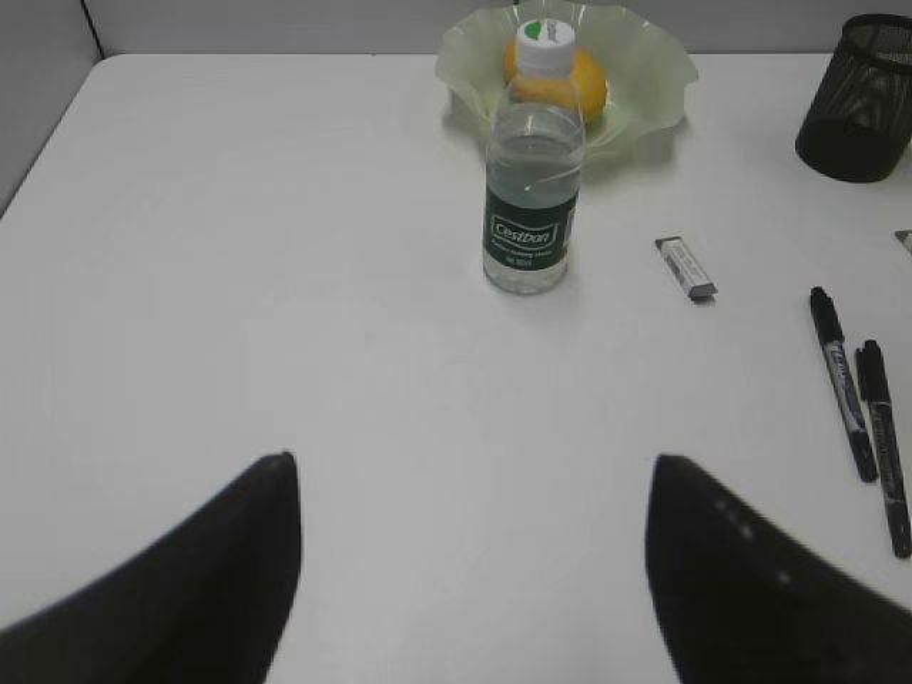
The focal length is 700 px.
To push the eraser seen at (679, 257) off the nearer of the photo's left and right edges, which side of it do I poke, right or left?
left
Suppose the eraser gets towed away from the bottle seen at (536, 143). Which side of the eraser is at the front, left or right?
right
